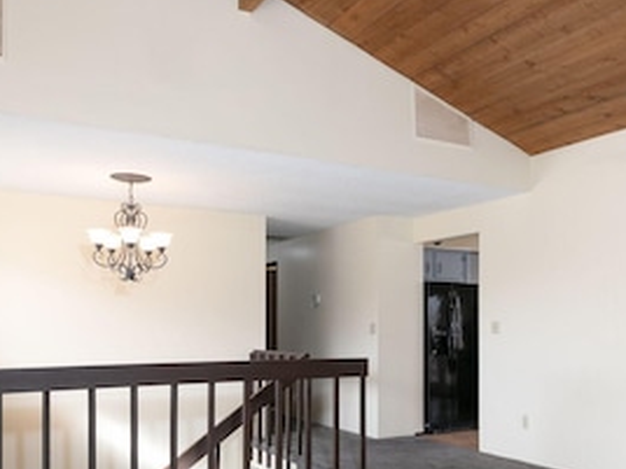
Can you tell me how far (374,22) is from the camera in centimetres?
470

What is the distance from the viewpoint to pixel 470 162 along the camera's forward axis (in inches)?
211

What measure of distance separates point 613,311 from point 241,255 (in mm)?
3727

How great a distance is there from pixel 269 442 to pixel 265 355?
32.8 inches

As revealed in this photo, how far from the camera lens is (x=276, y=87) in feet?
15.2

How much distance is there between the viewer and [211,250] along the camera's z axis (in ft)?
22.7

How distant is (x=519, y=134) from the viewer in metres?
5.38

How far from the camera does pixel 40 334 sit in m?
6.10

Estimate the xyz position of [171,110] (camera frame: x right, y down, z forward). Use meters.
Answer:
(-0.81, -0.71, 4.31)

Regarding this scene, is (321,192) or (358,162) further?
(321,192)

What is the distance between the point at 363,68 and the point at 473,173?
3.91 feet

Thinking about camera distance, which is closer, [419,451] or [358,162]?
[358,162]

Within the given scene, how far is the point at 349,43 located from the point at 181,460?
377 centimetres

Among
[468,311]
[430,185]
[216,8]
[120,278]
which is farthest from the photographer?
[468,311]

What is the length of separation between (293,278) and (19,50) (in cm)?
525

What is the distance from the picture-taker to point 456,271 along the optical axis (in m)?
7.95

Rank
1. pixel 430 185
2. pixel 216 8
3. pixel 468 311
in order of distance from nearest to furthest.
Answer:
pixel 216 8 < pixel 430 185 < pixel 468 311

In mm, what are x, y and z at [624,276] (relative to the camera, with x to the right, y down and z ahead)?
(2273, 305, 4676)

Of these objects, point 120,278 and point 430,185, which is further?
point 120,278

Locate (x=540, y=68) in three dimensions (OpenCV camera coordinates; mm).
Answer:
(1528, -1083, 4505)

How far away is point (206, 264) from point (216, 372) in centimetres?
240

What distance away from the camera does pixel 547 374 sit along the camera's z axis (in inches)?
208

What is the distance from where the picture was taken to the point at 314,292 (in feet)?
27.1
